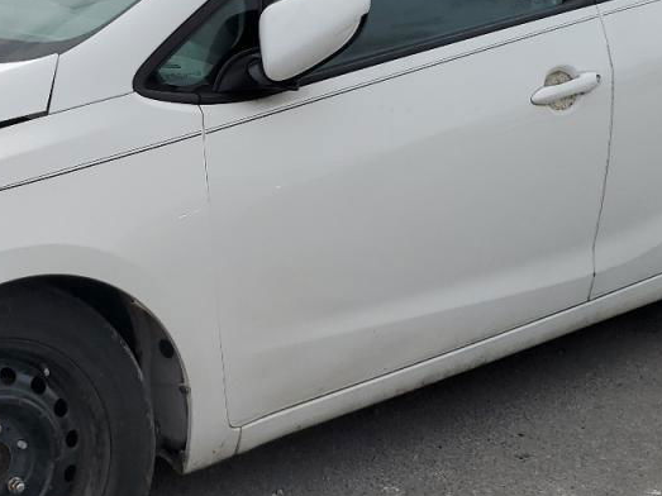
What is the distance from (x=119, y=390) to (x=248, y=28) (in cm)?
85

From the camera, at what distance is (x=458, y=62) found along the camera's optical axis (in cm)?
333

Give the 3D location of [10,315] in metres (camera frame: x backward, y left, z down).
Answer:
(-2.58, 0.63, 0.13)

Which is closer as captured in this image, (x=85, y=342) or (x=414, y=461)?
(x=85, y=342)

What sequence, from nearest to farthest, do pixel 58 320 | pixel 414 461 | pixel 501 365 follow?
1. pixel 58 320
2. pixel 414 461
3. pixel 501 365

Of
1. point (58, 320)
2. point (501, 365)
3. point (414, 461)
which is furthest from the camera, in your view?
point (501, 365)

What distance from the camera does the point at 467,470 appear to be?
143 inches

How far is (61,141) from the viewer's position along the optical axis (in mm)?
2627

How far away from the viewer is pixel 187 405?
294 centimetres

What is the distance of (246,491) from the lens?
346 centimetres

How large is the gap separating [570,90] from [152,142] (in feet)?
4.18

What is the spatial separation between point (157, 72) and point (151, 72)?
0.02 m

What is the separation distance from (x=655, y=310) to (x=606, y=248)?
111 centimetres

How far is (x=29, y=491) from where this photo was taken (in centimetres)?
271

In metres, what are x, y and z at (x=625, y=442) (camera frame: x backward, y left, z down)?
(-3.85, -0.81, 0.54)

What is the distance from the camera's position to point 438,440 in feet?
12.5

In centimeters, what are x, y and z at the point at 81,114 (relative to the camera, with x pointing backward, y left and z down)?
(-268, 51, -27)

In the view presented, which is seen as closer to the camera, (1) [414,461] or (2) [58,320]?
(2) [58,320]

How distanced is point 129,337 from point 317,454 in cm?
87

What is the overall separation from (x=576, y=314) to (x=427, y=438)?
21.4 inches

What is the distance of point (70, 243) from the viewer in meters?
2.61

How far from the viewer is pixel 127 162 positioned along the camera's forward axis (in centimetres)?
271
